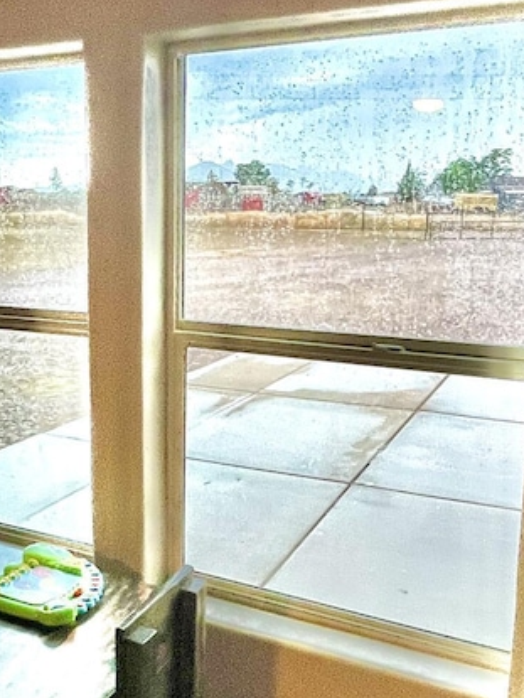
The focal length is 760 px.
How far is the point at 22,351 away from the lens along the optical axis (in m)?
2.32

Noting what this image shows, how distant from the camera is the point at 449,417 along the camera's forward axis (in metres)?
2.47

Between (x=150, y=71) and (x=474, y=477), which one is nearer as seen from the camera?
(x=150, y=71)

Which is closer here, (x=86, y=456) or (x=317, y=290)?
(x=317, y=290)

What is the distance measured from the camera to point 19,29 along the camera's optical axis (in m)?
1.89

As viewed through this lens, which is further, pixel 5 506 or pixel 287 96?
pixel 5 506

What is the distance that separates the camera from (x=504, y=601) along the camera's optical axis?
199 centimetres

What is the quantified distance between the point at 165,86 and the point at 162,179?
22 cm

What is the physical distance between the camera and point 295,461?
301cm

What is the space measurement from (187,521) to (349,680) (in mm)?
602

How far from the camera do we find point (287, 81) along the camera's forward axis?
6.18 ft

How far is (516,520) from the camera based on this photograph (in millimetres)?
2115

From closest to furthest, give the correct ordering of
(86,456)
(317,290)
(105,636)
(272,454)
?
(105,636), (317,290), (86,456), (272,454)

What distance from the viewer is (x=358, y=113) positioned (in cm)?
184

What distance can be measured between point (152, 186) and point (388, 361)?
713mm

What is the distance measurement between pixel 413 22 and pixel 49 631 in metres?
1.54

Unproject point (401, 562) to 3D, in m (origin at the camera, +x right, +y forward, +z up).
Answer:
(0.42, 2.41, -0.66)

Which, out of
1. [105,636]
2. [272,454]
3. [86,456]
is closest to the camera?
[105,636]

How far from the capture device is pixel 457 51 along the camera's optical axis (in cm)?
176

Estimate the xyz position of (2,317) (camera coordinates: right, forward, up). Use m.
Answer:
(-0.78, 2.22, 0.09)

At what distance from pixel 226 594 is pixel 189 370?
0.64 metres

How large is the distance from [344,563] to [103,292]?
1.16 meters

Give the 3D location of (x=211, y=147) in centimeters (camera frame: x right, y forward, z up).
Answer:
(-13, 195, 51)
